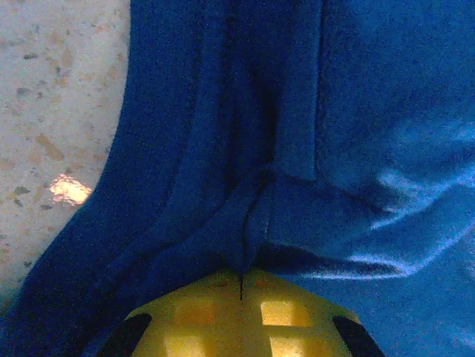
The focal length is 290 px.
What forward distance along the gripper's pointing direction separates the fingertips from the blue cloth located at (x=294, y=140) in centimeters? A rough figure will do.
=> 1
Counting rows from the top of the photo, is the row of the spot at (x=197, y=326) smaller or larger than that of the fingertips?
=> larger
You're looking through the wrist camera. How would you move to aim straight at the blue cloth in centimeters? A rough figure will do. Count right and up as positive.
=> (1, 5)
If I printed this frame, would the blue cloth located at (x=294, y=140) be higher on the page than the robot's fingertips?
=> yes
